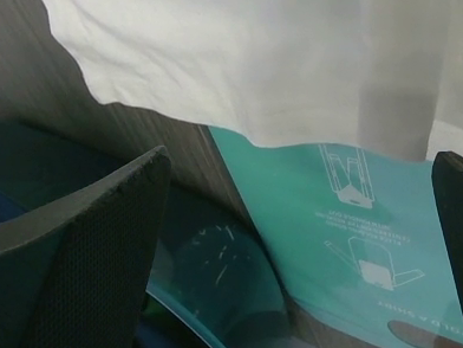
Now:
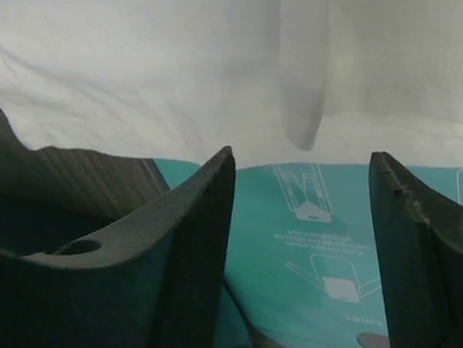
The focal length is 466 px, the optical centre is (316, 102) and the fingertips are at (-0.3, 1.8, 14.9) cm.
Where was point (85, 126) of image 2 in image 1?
[148, 87]
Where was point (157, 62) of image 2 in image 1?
[215, 33]
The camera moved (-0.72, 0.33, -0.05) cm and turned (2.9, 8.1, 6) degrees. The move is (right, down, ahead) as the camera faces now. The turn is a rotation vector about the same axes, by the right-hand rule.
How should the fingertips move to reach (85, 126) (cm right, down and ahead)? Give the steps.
Same point in image 1: (148, 87)
Lens distortion: small
Without the rotation = (148, 87) rotated by (-2.9, -8.1, -6) degrees = (70, 133)
Disparity in x = 70 - 85 = -15 px
Pixels from centre = 70 - 316 = -246 px
Depth = (focal length * move right - pixels from centre * move ahead) / disparity = (466 * (-0.72) - (-246) * (-0.05)) / (-15) = (-335.52 - 12.3) / (-15) = -347.82 / (-15) = 23.2 cm
Right of the camera = (x - centre x) * depth / focal length = (85 - 316) * 23.2 / 466 = -11.5 cm
Down from the camera = (y - centre y) * depth / focal length = (126 - 102) * 23.2 / 466 = 1.2 cm
From the fingertips = (right, down, depth) - fingertips = (-11.5, 1.2, 23.2) - (-0.3, 1.8, 14.9) = (-11.2, -0.6, 8.3) cm
Is that point where the fingertips would close? no
